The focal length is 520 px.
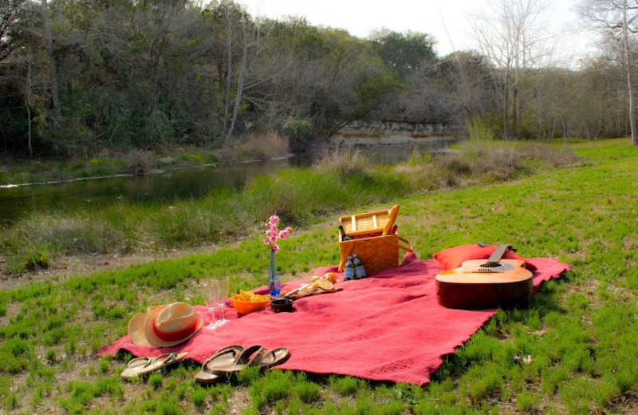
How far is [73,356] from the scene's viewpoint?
4.61m

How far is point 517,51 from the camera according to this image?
29.5 metres

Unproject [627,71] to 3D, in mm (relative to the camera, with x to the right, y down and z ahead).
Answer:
(16708, -7371, 28422)

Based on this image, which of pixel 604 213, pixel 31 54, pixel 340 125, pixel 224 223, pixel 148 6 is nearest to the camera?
pixel 604 213

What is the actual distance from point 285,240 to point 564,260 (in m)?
4.57

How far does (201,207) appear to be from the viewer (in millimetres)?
11719

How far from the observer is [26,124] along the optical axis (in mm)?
23250

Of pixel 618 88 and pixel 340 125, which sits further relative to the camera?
pixel 340 125

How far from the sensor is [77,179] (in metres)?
22.2

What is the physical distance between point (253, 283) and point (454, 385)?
3665mm

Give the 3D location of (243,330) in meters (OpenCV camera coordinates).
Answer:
(-0.65, 1.06, 4.52)

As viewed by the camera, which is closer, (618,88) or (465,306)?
(465,306)

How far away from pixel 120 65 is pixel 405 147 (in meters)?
23.9

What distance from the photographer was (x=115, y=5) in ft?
93.5

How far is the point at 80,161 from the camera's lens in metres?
23.6

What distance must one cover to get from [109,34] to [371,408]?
28020mm

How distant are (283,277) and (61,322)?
271 cm

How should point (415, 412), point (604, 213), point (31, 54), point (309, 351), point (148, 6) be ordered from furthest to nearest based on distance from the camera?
point (148, 6) > point (31, 54) > point (604, 213) > point (309, 351) > point (415, 412)

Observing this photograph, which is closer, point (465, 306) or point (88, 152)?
point (465, 306)

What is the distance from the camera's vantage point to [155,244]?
9445 millimetres

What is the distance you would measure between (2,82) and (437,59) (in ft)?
190

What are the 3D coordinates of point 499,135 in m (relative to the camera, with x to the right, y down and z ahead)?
(11.77, -4.70, 34.16)

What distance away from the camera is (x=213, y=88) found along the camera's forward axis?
35.7 m
